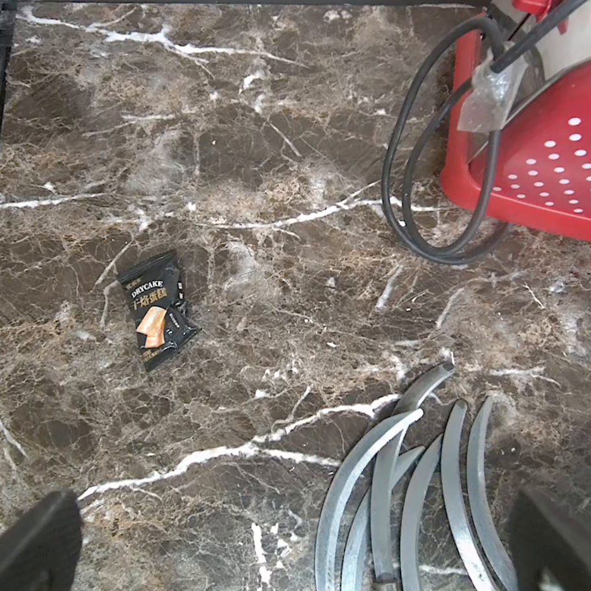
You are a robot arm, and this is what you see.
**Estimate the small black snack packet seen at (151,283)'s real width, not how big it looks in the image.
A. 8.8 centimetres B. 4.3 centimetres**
B. 4.3 centimetres

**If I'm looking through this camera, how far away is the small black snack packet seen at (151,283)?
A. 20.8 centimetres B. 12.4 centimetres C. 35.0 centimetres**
C. 35.0 centimetres

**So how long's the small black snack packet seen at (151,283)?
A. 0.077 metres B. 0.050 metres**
A. 0.077 metres

